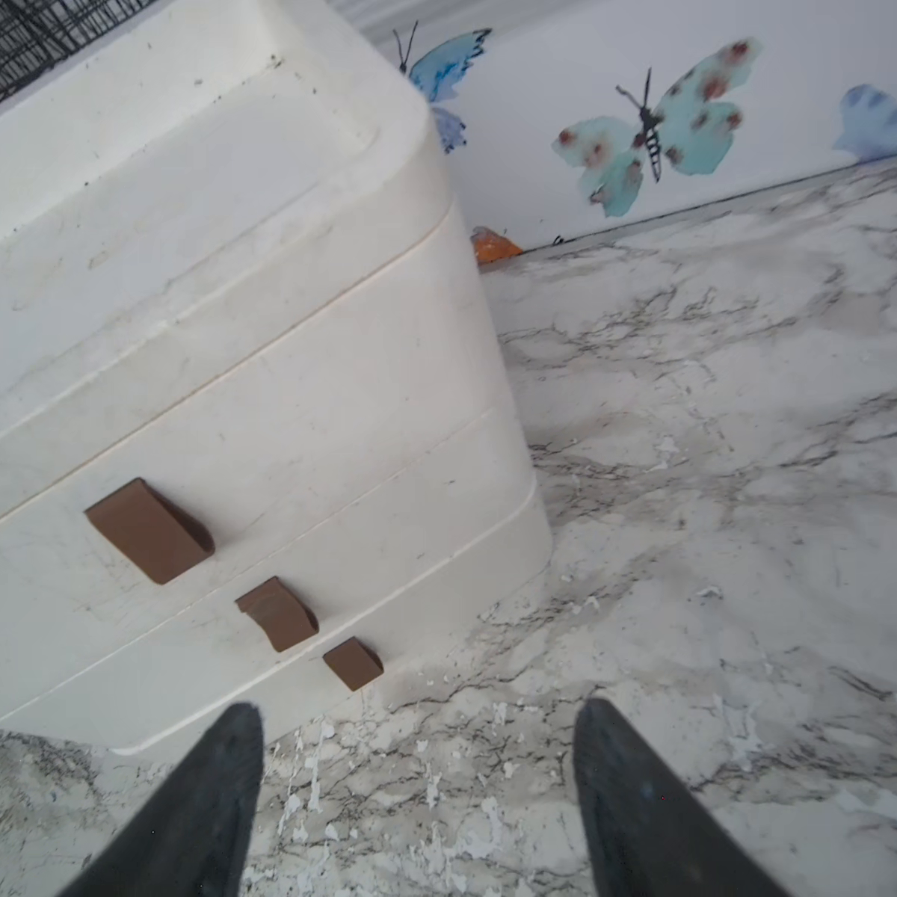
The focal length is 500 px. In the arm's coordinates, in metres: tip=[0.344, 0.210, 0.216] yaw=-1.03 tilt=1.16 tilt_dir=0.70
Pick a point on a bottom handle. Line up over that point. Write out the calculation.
Bottom handle: pixel (352, 662)
Spot straight below the gripper: (547, 818)
Error right in the image ≈ -0.088 m
Error up in the image ≈ 0.062 m
Image right, in the arm's axes = (cos(yaw), sin(yaw)) = (cos(-1.03), sin(-1.03)) = (0.515, -0.857)
Image up, in the arm's axes = (-sin(yaw), cos(yaw)) = (0.857, 0.515)
Move = error right × image right + error up × image up = -0.088 × (0.515, -0.857) + 0.062 × (0.857, 0.515) = (0.008, 0.107) m
New position = tip + move = (0.344, 0.210) + (0.008, 0.107) = (0.352, 0.317) m
Distance to move = √(0.008² + 0.107²) = 0.107 m
Lined up before moving (within 0.02 m)? 0.107 ≥ 0.02, so no
